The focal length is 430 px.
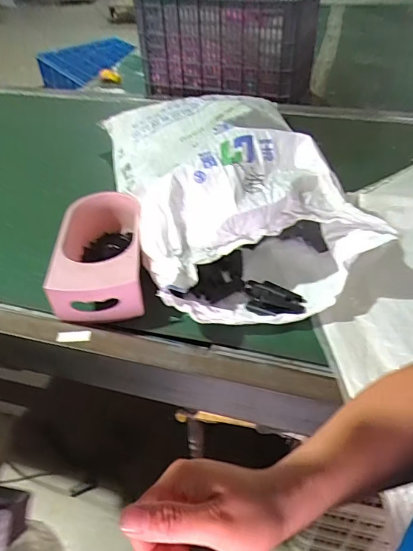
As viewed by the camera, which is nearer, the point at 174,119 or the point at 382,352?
the point at 382,352

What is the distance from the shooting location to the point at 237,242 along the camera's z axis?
29.49 inches

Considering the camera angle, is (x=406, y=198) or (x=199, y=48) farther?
(x=199, y=48)

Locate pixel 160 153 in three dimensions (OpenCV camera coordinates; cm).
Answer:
(-11.4, -30.2, 106.8)

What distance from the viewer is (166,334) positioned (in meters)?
0.74

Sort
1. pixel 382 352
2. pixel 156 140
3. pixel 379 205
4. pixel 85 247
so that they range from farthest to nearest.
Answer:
pixel 156 140 → pixel 379 205 → pixel 85 247 → pixel 382 352

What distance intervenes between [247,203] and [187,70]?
1.61 m

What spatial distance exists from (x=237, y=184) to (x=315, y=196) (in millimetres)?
149

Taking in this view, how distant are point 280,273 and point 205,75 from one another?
67.28 inches

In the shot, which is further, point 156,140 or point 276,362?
point 156,140

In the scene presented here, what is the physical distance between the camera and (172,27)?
71.30 inches

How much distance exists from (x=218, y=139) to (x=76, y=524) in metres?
1.18

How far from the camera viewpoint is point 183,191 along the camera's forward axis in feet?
2.47

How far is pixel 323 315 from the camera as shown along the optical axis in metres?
0.72

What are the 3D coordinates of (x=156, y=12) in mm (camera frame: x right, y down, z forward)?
(-201, -1045, 1710)

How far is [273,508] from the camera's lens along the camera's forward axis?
0.28m

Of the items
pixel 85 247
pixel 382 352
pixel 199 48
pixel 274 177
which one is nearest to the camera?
pixel 382 352

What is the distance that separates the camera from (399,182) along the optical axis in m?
1.16

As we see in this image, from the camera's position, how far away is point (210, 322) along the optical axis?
715 mm

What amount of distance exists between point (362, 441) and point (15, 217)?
929 millimetres

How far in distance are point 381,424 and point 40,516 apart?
4.206 ft

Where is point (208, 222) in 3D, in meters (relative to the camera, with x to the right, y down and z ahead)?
(0.004, -0.093, 0.745)

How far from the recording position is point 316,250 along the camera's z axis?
87.8 centimetres
